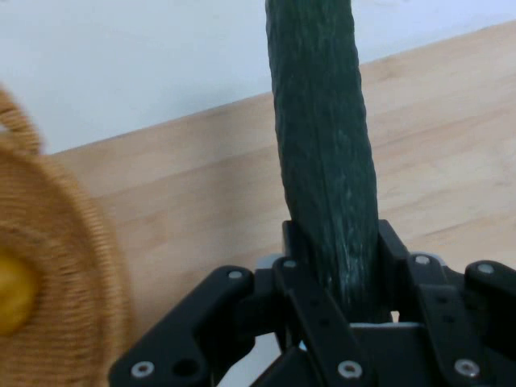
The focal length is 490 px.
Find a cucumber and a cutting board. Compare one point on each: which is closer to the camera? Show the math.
Cucumber: at (328, 176), depth ≈ 17.3 cm
Cutting board: at (189, 189), depth ≈ 34.7 cm
Compare the depths: 17.3 < 34.7
Closer: cucumber
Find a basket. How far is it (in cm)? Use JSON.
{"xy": [76, 334], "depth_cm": 30.8}
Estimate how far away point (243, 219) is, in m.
0.330
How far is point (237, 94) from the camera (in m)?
0.389
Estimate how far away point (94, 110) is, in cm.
38.7
